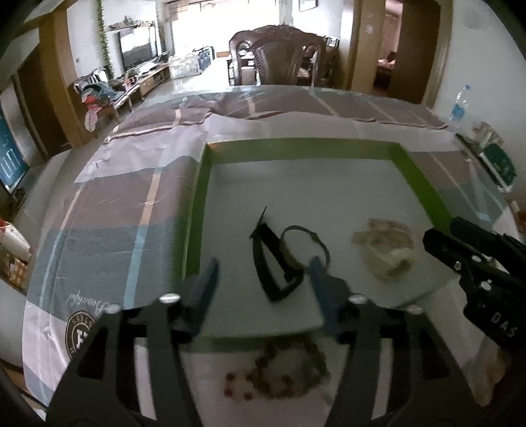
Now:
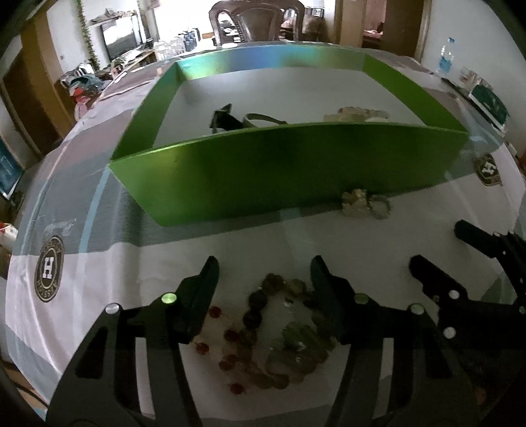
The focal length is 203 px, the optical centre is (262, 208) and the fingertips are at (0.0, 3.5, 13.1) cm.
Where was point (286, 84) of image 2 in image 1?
[317, 177]
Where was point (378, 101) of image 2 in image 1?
[401, 208]
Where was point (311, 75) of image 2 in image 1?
[341, 167]
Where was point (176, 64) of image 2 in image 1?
[208, 147]
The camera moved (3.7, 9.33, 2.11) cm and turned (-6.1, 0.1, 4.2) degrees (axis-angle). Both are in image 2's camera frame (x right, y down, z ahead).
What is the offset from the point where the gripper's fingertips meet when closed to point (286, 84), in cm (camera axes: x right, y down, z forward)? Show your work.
Same point in image 1: (317, 177)
Lens distortion: too large to triangulate
Depth ≈ 23.8 cm
Right of the camera ≈ 3.2 cm
Down from the camera ≈ -17.0 cm
Offset = (right, down, depth) - fingertips = (3.2, -17.0, 23.8) - (0.0, 3.5, 13.1) = (3.2, -20.5, 10.7) cm
If I closed now, would that point be between the fingertips? no
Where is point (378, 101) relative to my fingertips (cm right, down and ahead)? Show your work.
Same point in image 1: (401, 208)
Lens distortion: too large to triangulate
Depth ≈ 20.9 cm
Right of the camera ≈ 15.4 cm
Down from the camera ≈ -14.1 cm
Offset = (right, down, depth) - fingertips = (15.4, -14.1, 20.9) - (0.0, 3.5, 13.1) = (15.4, -17.6, 7.8) cm
If I closed now, would that point be between the fingertips? no
